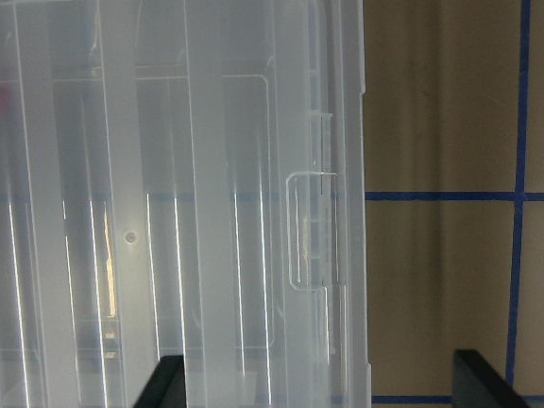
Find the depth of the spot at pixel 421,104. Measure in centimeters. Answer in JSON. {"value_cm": 48.1}
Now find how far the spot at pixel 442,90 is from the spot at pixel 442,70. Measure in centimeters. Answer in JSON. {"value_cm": 2.1}
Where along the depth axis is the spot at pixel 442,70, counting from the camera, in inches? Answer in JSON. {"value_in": 18.8}
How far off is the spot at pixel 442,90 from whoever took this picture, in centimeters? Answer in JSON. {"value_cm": 47.9}
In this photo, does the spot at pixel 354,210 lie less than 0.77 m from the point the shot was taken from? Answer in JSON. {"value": true}
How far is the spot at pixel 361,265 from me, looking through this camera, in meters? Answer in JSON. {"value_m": 0.320}
